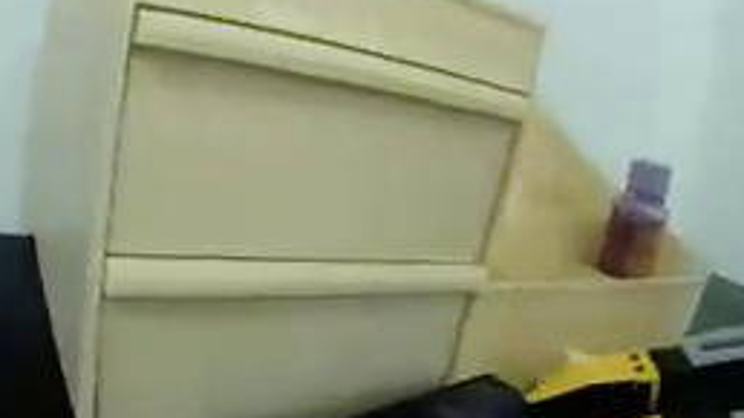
Operator: If you covered the left half of this photo with your hand, would most of the purple bottle at pixel (641, 211) still be visible?
Robot: yes
Operator: Pushing it toward the image centre, which direction does the purple bottle at pixel (641, 211) go: right or left?
Robot: left
